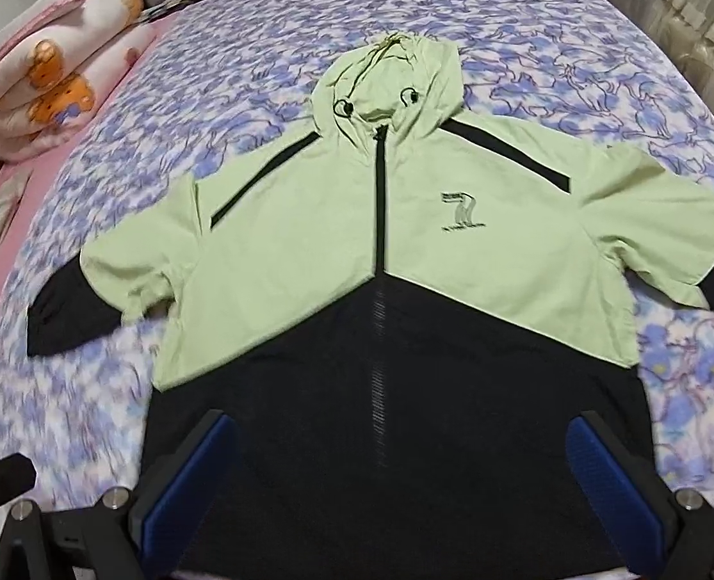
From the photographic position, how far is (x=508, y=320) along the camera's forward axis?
0.381 metres

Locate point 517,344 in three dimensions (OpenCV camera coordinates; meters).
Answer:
(0.160, 0.055, 0.368)

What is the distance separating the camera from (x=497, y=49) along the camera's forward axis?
2.024 feet

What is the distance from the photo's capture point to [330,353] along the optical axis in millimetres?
404

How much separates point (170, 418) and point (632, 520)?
451 mm

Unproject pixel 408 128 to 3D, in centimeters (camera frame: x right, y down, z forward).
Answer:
(6.9, -23.2, 52.7)

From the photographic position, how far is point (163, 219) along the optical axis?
55.5cm

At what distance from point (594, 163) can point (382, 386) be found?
40.0cm

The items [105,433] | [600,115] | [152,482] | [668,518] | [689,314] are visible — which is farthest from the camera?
[600,115]

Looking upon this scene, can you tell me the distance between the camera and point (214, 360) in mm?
429

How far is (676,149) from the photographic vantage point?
0.435 metres

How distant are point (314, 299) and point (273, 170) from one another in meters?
0.223

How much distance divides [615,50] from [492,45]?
271 mm

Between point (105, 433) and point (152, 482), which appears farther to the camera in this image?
point (105, 433)

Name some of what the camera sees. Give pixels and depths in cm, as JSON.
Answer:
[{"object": "bed", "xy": [561, 45], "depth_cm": 60.1}, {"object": "jacket", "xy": [393, 307], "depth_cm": 41.3}]

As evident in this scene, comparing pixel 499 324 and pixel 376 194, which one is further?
pixel 376 194

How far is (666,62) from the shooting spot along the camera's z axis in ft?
1.712

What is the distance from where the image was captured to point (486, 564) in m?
0.286
